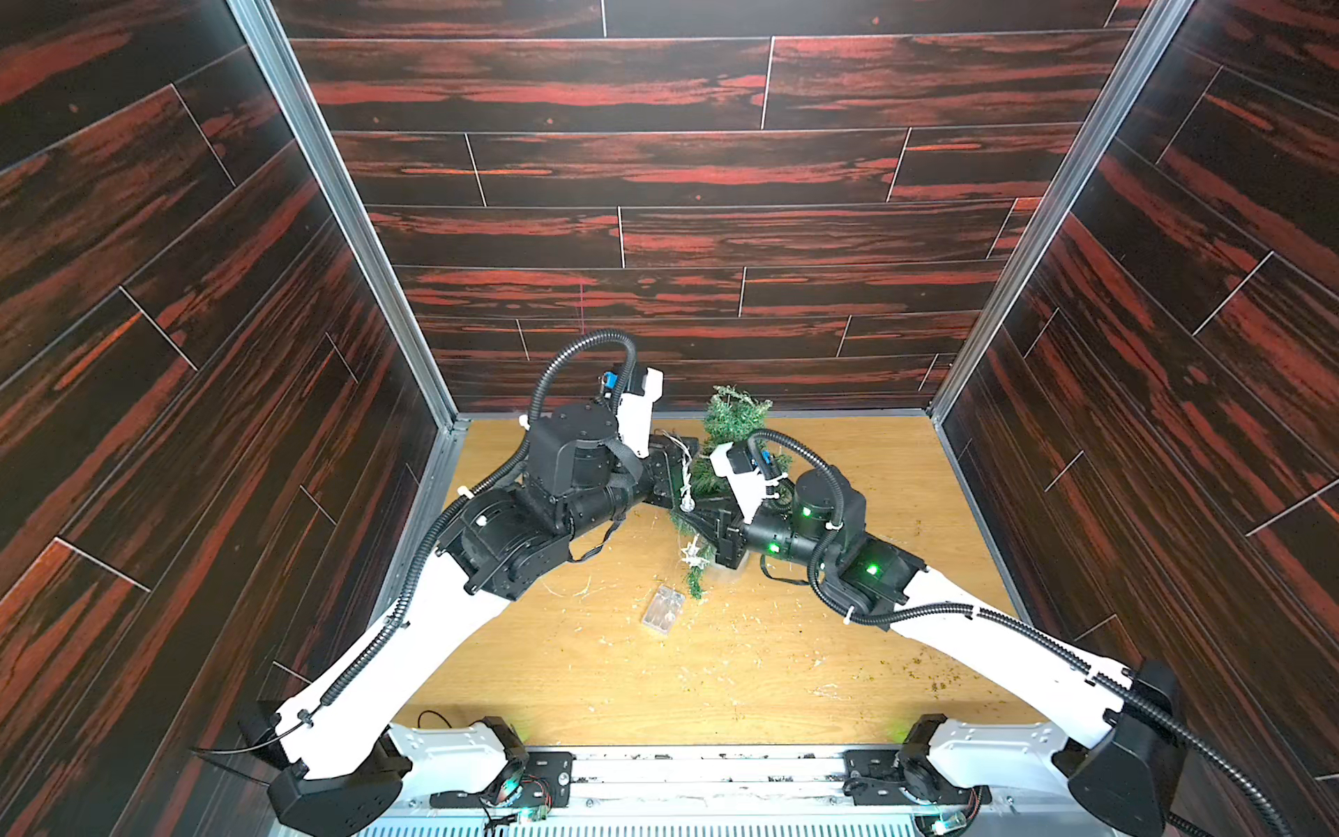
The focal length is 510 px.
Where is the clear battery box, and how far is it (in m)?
(664, 608), 0.912 m
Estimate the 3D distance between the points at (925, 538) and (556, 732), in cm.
76.8
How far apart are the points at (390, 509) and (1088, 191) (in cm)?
135.6
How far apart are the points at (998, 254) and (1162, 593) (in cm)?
61.6
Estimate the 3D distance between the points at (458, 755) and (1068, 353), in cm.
106.6
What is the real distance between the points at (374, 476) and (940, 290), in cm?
115.0
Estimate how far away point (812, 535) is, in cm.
53.7
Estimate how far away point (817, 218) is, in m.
0.880
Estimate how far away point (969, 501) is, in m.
1.118
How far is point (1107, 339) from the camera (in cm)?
76.9
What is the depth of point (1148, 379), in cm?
70.2
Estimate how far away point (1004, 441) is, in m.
1.014
